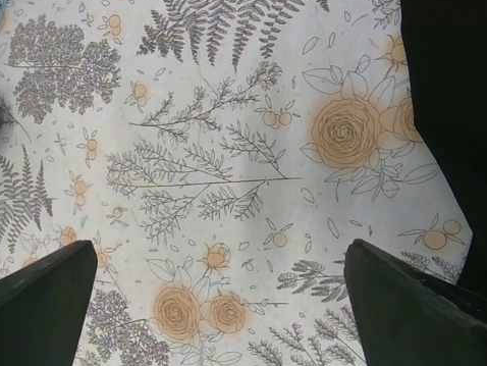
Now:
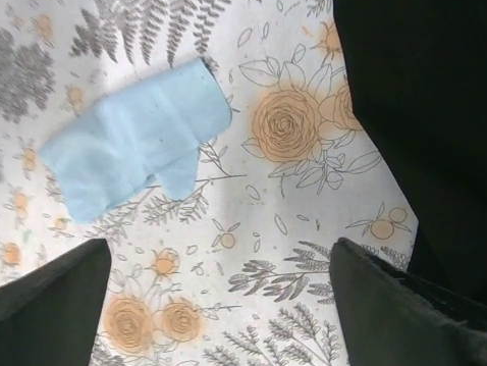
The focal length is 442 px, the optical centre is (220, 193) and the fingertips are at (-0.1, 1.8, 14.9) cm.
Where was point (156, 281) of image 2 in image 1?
[206, 274]
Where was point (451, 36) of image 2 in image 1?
out of view
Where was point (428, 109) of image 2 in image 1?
out of view
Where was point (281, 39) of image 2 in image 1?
[346, 49]
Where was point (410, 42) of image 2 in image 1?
[477, 59]
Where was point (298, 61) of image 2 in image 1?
[361, 71]
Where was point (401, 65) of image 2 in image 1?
[467, 81]
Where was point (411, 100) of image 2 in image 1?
[474, 116]
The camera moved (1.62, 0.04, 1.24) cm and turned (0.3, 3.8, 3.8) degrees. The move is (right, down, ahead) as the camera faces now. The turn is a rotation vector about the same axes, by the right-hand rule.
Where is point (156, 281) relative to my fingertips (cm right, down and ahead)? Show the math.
Match in image 1: (206, 274)
Lens distortion: small
Without the rotation = (206, 274) rotated by (-0.3, -3.8, -3.8) degrees = (182, 278)
Disparity in x = 182 - 156 = 26 px
Pixels from centre = 182 - 220 = -38 px
Depth = (focal length * move right - pixels from centre * move ahead) / disparity = (442 * 1.62 - (-38) * 1.24) / 26 = (716.04 - (-47.12)) / 26 = 763.16 / 26 = 29.4 cm
Right of the camera = (x - centre x) * depth / focal length = (156 - 220) * 29.4 / 442 = -4.3 cm
Down from the camera = (y - centre y) * depth / focal length = (281 - 193) * 29.4 / 442 = 5.9 cm
Offset = (right, down, depth) - fingertips = (-4.3, 5.9, 29.4) - (-0.1, 1.8, 14.9) = (-4.2, 4.1, 14.5) cm
Between the fingers? no
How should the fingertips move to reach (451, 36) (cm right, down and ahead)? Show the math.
Match in image 1: out of view, so can't triangulate
Depth: about 20.5 cm
Right of the camera: about 10.9 cm
Down from the camera: about -7.4 cm
Offset = (right, down, depth) - fingertips = (10.9, -7.4, 20.5) - (-0.1, 1.8, 14.9) = (11.0, -9.2, 5.6) cm
Between the fingers? no
